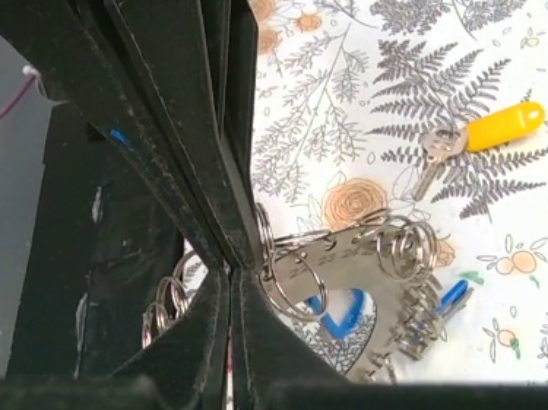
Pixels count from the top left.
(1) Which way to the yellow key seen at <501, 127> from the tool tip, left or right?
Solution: Right.
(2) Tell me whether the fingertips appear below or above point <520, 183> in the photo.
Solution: The fingertips appear below point <520, 183> in the photo.
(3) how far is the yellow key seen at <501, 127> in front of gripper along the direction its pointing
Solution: Still 16.7 centimeters.
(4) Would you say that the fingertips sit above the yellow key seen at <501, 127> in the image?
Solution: No.
